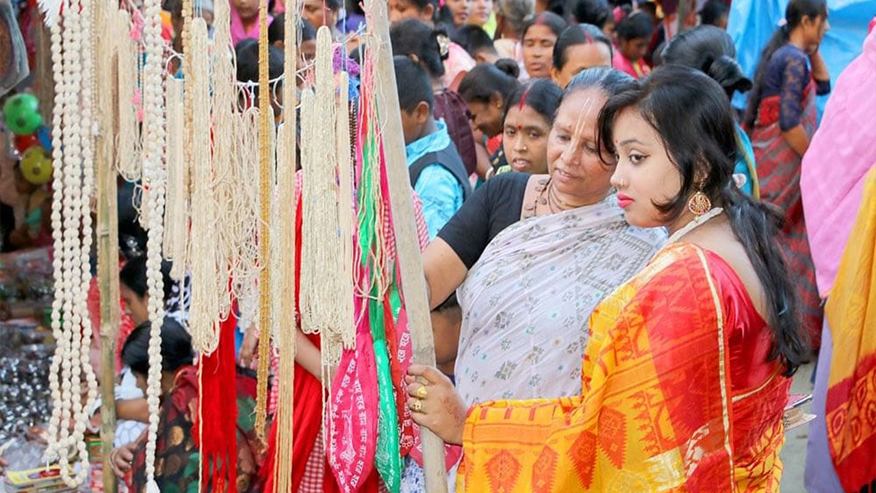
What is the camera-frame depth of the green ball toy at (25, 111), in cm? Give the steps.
Opposite edges: (23, 92), (23, 135)
Actual span across the view ≈ 19.2 cm
Apparent span = 135 - 92 = 43 px
Focal length ≈ 1170 px
Distance = focal length * actual span / apparent span = 1170 * 19.2 / 43 = 522.4 cm
